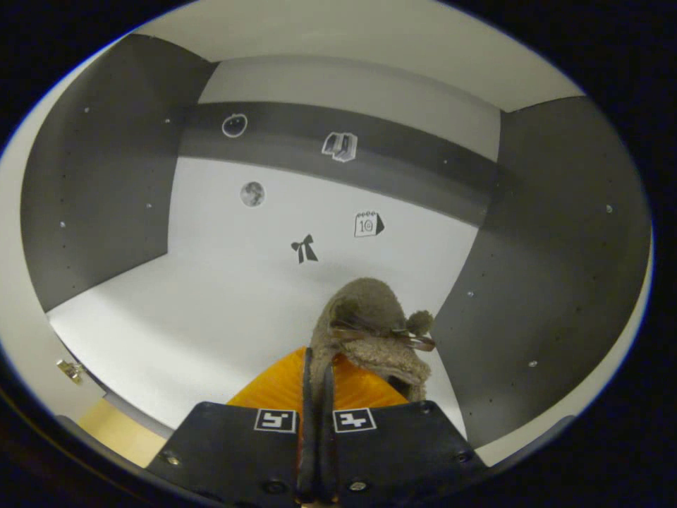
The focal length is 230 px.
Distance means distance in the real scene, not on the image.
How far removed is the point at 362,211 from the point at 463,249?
0.163 meters

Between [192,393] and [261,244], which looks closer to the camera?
[192,393]

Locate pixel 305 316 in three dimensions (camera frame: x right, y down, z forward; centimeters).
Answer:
(-4.4, 9.9, 30.1)

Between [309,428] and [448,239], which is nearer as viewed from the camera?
[309,428]

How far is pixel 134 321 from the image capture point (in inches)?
6.73

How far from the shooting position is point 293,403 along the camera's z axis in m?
0.074

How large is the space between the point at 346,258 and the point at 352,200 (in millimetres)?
92

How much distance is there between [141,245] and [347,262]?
33.4cm

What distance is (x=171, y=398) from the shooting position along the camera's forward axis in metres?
0.110

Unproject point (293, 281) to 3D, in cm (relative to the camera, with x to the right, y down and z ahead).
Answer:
(-6.9, 4.9, 33.8)

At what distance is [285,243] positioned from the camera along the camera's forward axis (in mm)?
320

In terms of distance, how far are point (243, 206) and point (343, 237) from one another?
0.515ft

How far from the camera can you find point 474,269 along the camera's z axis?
0.271 metres

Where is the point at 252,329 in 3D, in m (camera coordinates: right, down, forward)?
(-0.102, 0.103, 0.243)

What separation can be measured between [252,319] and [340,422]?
0.771 ft

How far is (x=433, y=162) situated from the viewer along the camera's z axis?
26.6 centimetres

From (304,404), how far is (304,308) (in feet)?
0.808

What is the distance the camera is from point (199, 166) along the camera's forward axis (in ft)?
0.940

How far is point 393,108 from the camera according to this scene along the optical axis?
24.5 cm

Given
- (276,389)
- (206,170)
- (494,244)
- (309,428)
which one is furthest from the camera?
(206,170)

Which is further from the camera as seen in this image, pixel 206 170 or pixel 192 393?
pixel 206 170

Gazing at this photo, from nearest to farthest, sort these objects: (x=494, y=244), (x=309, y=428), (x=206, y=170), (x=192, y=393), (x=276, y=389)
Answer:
(x=309, y=428) < (x=276, y=389) < (x=192, y=393) < (x=494, y=244) < (x=206, y=170)

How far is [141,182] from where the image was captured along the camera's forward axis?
21.6cm
